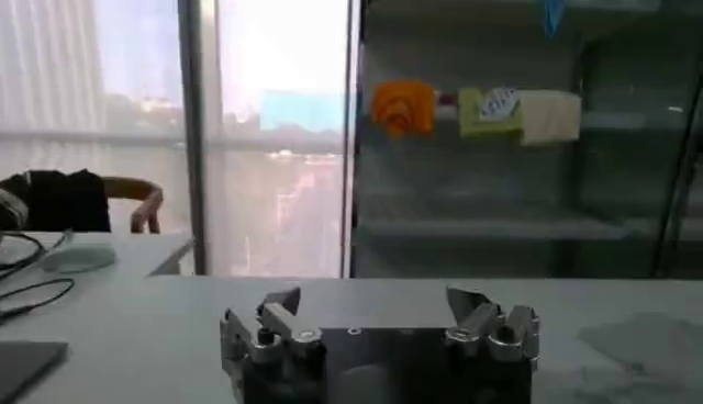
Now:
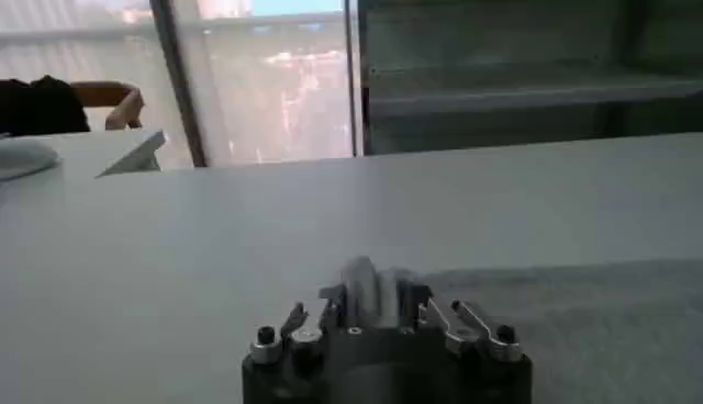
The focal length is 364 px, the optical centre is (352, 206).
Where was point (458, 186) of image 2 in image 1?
[414, 308]
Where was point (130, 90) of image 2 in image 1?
[155, 189]
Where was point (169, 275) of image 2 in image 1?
[214, 357]
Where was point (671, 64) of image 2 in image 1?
[604, 212]
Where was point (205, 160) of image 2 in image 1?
[205, 253]
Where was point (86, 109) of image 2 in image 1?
[110, 199]
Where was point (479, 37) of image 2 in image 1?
[453, 174]
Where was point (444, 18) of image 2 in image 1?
[425, 157]
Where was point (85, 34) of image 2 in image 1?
[124, 139]
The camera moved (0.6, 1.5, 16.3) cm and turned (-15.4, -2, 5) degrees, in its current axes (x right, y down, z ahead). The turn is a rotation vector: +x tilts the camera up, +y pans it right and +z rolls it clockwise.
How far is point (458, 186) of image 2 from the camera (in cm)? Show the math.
Match in image 1: (414, 308)
Lens distortion: small
Without the rotation = (414, 308) rotated by (15.4, 2, -5) degrees = (429, 202)
Shift in x = 429 - 458 = -29 px
Pixels from centre = 429 - 352 = 77 px
Depth = (focal length × move right - pixels from centre × move ahead) / shift = (364 × 0.6 - 77 × 16.3) / (-29) = (218.4 - 1255.1) / (-29) = -1036.7 / (-29) = 35.7 cm
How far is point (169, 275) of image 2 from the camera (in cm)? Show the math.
Match in image 1: (214, 357)
Lens distortion: small
Without the rotation = (214, 357) rotated by (15.4, 2, -5) degrees = (246, 260)
Shift in x = 246 - 169 = 77 px
Pixels from centre = 246 - 352 = -106 px
Depth = (focal length × move right - pixels from centre × move ahead) / shift = (364 × 0.6 - (-106) × 16.3) / 77 = (218.4 - (-1727.8)) / 77 = 1946.2 / 77 = 25.3 cm
